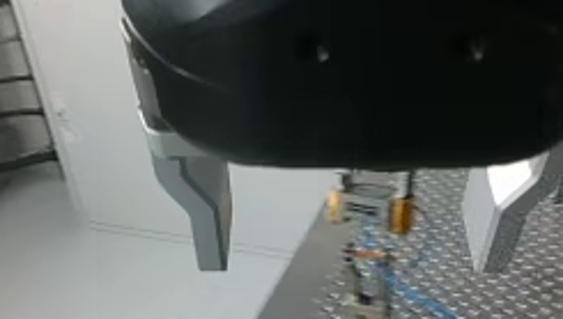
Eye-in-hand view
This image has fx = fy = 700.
Query: Checking: how far is the spot at pixel (155, 310) from the spot at pixel (104, 269) in mm? Format: JSON
Result: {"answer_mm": 243}
Query: For the log: distance between the spot at pixel (476, 3) and the spot at pixel (545, 255) in mm? Format: JSON
Result: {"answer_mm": 668}
Query: Between the spot at pixel (299, 315) and the spot at pixel (541, 274), how far is it in mm? Format: JSON
Result: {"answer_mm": 240}
Query: Which one is farther, camera-wise: the spot at pixel (299, 315) or the spot at pixel (155, 310)? Format: JSON
Result: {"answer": "spot at pixel (155, 310)"}
Query: i need the depth for the spot at pixel (3, 63)
(in mm) Format: JSON
Result: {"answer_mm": 2140}
Query: What's the camera's distance to the spot at pixel (104, 269) in mm? Format: JSON
Result: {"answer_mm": 1883}
Query: Does the gap between the lens and the spot at pixel (545, 255) exceed 1000 mm? Format: JSON
Result: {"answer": false}
